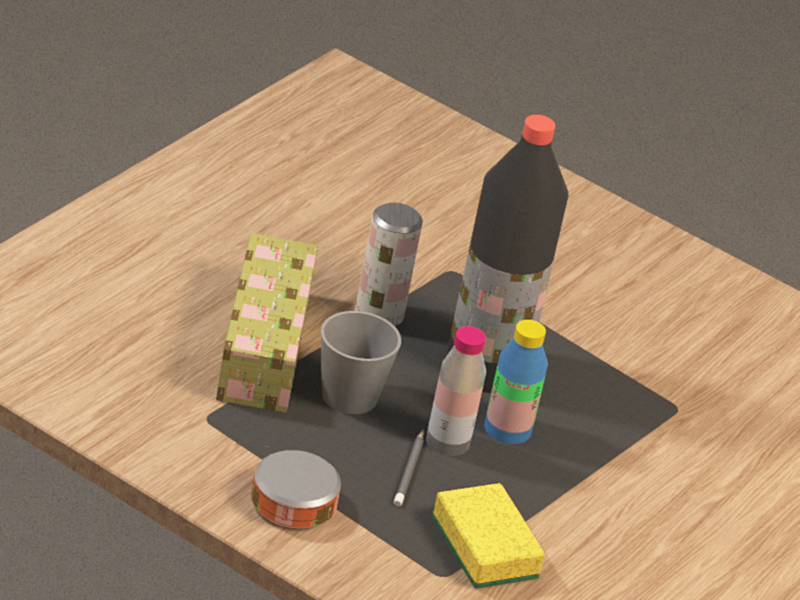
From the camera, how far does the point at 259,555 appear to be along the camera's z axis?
9.431ft

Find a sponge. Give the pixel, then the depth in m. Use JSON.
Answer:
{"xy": [488, 536], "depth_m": 2.898}

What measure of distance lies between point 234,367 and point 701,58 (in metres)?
2.72

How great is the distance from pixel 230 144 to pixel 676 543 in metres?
0.77

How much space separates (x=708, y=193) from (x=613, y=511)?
89.48 inches

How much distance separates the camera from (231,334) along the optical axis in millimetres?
3035

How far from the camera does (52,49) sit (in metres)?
5.26

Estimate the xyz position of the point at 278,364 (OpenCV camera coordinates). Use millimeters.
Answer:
(-122, 65, 3019)

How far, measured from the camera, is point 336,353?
301.9 cm

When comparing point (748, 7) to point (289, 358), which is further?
point (748, 7)

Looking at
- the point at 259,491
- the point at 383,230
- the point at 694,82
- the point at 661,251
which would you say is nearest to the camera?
the point at 259,491

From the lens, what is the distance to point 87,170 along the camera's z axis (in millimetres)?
4982

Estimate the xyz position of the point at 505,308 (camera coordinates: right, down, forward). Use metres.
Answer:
(0.108, 0.009, 3.071)

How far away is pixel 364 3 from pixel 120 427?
266.2 centimetres

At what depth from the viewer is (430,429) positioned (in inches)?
119.71

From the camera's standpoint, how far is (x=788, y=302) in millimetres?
3359

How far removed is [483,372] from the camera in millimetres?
2996

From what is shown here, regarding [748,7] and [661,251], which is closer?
[661,251]
